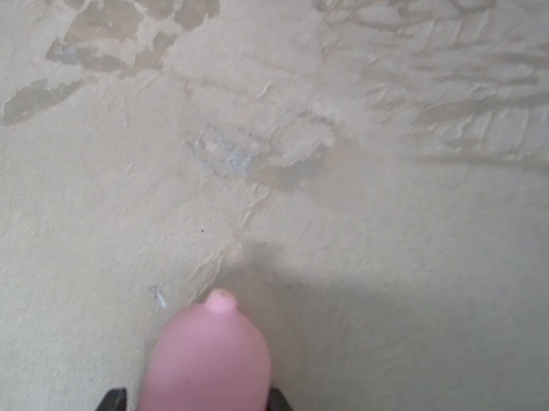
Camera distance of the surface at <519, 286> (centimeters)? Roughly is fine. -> About 11 cm.
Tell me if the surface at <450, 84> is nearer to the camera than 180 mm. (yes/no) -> yes
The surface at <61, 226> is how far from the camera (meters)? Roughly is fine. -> Around 0.11 m.
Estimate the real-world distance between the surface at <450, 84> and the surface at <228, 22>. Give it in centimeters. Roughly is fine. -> It comes to 7 cm.
